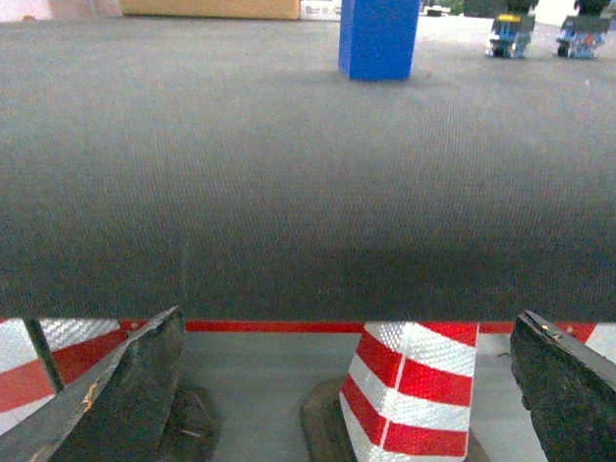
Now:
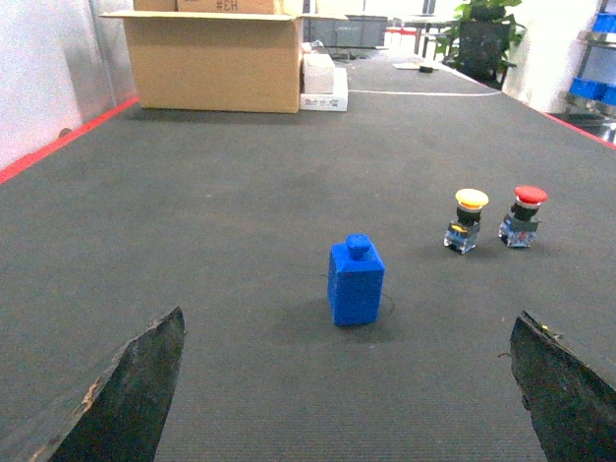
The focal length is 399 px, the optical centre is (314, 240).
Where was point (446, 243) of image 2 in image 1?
[489, 52]
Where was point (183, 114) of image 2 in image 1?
[169, 18]
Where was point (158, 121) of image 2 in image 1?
[140, 19]
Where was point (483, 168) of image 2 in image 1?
hidden
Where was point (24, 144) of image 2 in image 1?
out of view
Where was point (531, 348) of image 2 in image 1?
on the gripper
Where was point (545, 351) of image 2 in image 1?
on the gripper
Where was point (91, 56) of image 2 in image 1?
out of view
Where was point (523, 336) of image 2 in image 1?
on the gripper
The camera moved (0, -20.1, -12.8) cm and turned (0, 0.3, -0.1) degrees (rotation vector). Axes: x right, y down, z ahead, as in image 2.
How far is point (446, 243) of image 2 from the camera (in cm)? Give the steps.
Match in image 1: (489, 52)
Lens distortion: small
Without the rotation = (489, 52) rotated by (0, -0.3, 0.1) degrees = (487, 53)
Parallax in y = 53 − 243 = -190 px
Pixels from centre = 53 − 240 = -187 px
Depth = (focal length × move down − pixels from centre × move ahead) / parallax = (399 × (-20.1) − (-187) × (-12.8)) / (-190) = (-8019.9 − 2393.6) / (-190) = -10413.5 / (-190) = 54.8 cm
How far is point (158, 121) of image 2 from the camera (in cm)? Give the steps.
Match in image 1: (140, 19)
Lens distortion: small
Without the rotation = (140, 19) rotated by (0, -0.3, 0.1) degrees = (138, 18)
Parallax in y = 18 − 121 = -103 px
Pixels from centre = 18 − 240 = -222 px
Depth = (focal length × move down − pixels from centre × move ahead) / parallax = (399 × (-20.1) − (-222) × (-12.8)) / (-103) = (-8019.9 − 2841.6) / (-103) = -10861.5 / (-103) = 105.5 cm
